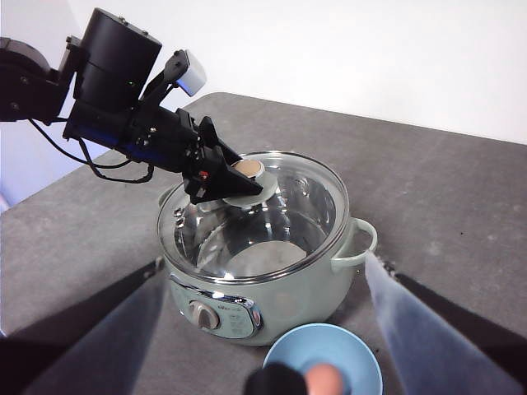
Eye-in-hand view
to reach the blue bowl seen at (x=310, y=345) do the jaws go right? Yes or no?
yes
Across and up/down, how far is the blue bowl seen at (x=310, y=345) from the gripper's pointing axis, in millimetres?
46 mm right, then 236 mm down
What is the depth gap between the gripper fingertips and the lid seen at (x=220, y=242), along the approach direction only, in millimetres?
about 376 mm
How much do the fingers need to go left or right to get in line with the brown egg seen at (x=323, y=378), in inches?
2.2 in right
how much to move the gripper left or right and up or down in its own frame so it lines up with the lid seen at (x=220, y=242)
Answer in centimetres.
7.3 cm left, then 19.2 cm down
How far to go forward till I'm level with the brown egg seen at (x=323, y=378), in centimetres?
about 17.6 cm
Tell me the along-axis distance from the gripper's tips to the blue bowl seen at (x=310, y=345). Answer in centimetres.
about 21.5 cm
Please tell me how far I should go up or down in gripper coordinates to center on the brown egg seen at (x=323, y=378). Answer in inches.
9.6 in down
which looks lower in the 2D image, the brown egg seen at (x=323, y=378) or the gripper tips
the brown egg seen at (x=323, y=378)
